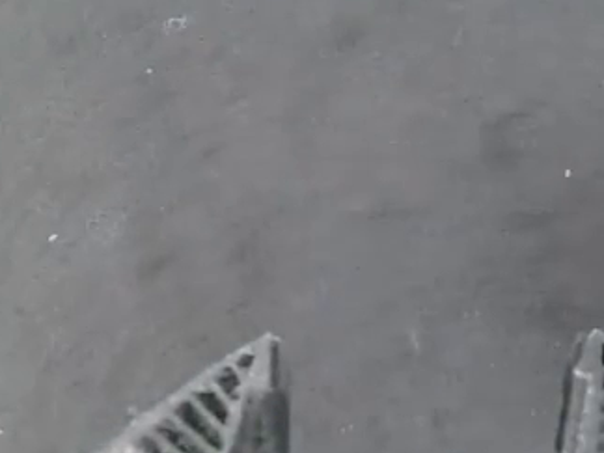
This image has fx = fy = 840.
Let me know the depth of the bare table seen at 340,43. [mm] Roughly is fine.
The picture puts the bare table seen at 340,43 at a depth of 200 mm.
Estimate how far from the lens pixel 416,86 is. [mm] Roughly is fine.
The camera is separated from pixel 416,86 by 190 mm.
Distance from the bare table seen at 340,43 to pixel 433,247? [mm] Roughly is fine.
Pixel 433,247 and the bare table seen at 340,43 are 55 mm apart.
How far does pixel 433,247 lie from the point of view of this shot? [mm] Roughly is fine.
The depth of pixel 433,247 is 179 mm.
How far does pixel 371,38 lie from the point of view of this shot? [mm] Roughly is fine.
The distance between the camera and pixel 371,38 comes out to 197 mm.
Give me the depth of pixel 575,60. [mm] Roughly is fine.
The estimated depth of pixel 575,60 from the camera is 179 mm.
